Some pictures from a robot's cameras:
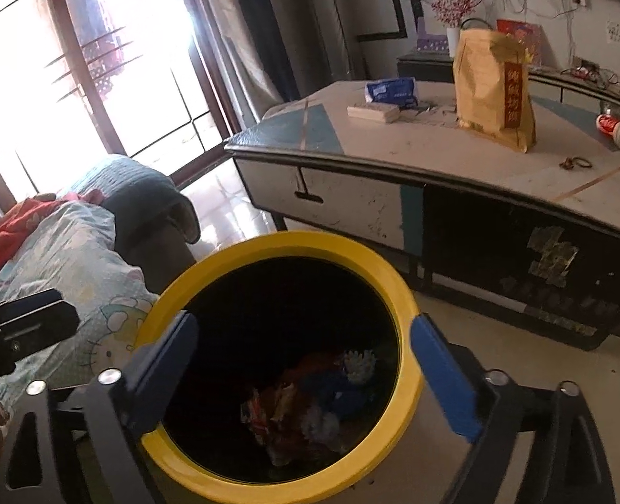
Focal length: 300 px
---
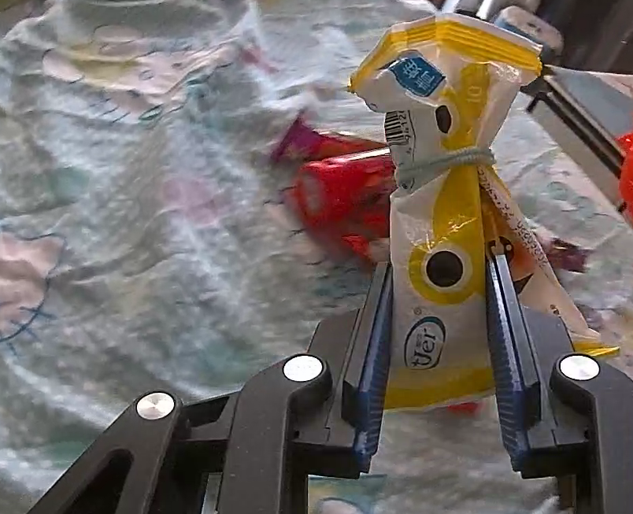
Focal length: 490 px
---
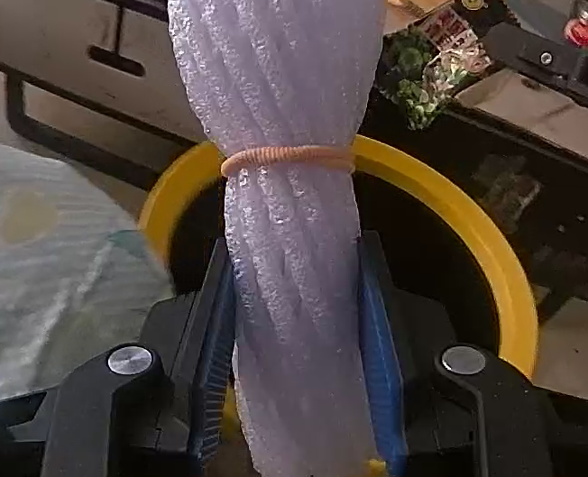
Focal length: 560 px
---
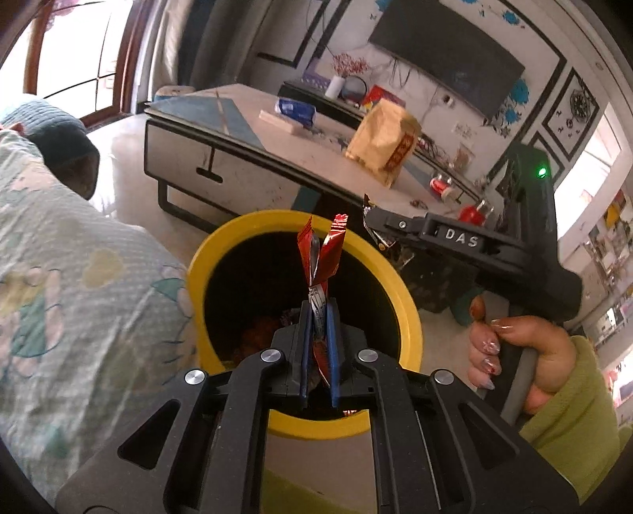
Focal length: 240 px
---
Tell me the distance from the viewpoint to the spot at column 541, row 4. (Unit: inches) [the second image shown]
67.4 in
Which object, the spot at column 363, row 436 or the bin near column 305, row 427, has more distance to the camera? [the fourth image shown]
The spot at column 363, row 436
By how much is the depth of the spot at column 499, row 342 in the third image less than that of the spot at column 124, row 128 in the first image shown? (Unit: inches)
44.3 in
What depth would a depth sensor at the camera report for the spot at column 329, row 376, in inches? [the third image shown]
4.3 in
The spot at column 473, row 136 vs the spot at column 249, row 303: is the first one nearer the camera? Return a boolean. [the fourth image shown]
False
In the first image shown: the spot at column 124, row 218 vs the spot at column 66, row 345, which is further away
The spot at column 124, row 218
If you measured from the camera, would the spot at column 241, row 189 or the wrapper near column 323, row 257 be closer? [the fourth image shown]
The wrapper near column 323, row 257
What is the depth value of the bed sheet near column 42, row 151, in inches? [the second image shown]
8.7 in
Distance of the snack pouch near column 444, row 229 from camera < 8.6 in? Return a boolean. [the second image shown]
True
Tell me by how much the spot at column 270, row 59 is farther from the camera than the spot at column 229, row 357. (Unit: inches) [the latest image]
54.0 in
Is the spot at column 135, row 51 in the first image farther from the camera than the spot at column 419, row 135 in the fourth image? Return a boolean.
True
